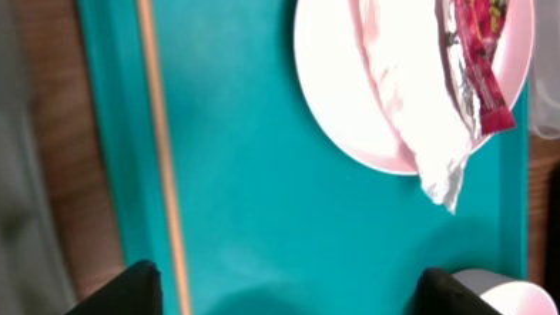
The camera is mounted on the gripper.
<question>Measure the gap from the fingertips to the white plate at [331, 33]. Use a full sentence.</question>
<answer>The white plate at [331, 33] sits 21.1 cm from the gripper's fingertips.</answer>
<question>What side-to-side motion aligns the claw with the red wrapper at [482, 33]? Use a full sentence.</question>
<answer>The horizontal offset in the image from the tool tip to the red wrapper at [482, 33] is 13.2 cm right.</answer>
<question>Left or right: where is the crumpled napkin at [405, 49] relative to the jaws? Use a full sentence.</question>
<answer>Aligning the TCP with the crumpled napkin at [405, 49] requires a shift to the right.</answer>
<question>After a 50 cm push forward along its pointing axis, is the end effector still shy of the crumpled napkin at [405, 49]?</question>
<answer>no</answer>
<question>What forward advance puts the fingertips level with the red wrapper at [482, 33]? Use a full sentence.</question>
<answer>Only counting the approach direction, the red wrapper at [482, 33] is forward of the fingertip plane by 24.0 cm.</answer>
